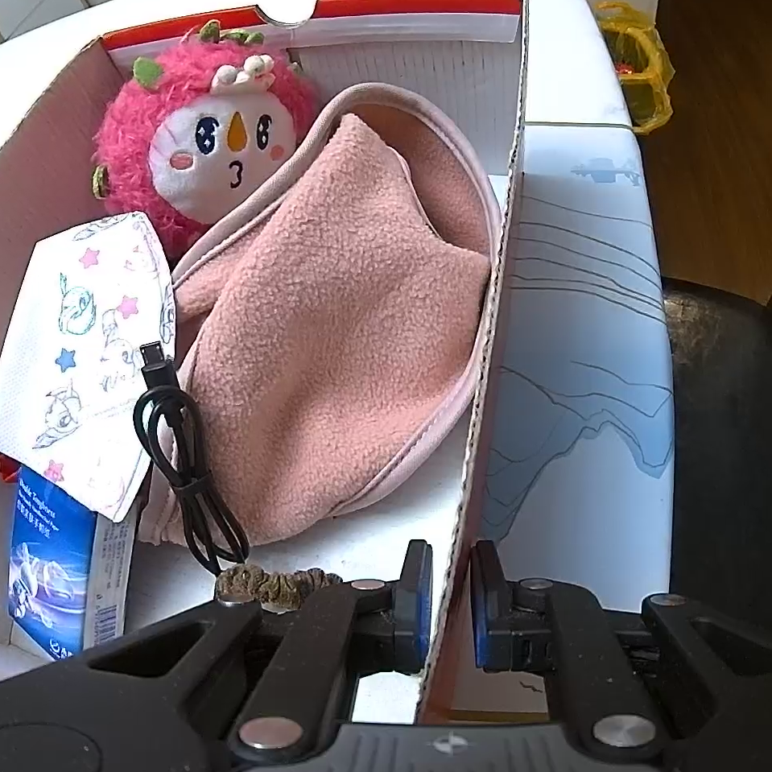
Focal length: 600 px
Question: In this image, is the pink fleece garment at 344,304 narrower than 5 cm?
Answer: no

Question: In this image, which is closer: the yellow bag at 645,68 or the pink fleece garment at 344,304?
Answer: pink fleece garment

